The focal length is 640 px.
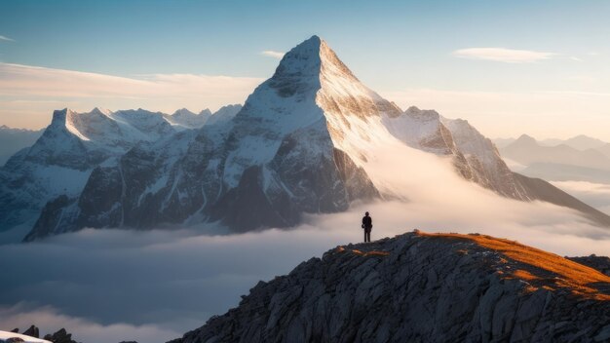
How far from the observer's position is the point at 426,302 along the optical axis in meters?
49.7

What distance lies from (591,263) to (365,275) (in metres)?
26.5

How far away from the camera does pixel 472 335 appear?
43656mm

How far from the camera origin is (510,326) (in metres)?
41.7

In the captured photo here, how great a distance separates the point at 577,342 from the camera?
37.1 metres

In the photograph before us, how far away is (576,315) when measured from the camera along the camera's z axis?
128ft

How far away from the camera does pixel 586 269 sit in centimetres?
5369

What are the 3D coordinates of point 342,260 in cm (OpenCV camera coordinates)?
(368, 874, 6275)

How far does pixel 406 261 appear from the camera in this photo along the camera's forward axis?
56.2 meters

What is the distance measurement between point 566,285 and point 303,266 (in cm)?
2968

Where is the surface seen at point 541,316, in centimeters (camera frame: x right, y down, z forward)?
(1491, 913, 4041)

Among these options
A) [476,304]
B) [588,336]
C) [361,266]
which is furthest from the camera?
[361,266]

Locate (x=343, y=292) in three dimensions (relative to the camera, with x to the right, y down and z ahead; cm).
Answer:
(338, 1066, 5625)

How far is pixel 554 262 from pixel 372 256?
1622 centimetres

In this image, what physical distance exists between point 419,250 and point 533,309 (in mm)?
16535

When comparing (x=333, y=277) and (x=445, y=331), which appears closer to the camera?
(x=445, y=331)

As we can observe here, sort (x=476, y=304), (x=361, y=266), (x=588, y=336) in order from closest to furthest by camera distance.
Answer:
(x=588, y=336) < (x=476, y=304) < (x=361, y=266)

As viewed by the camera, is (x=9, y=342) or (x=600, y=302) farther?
(x=9, y=342)

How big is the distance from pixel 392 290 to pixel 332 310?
18.5ft

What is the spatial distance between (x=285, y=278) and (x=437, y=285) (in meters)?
20.5

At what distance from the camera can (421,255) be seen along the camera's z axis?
56.0 metres

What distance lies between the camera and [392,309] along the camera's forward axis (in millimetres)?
51875
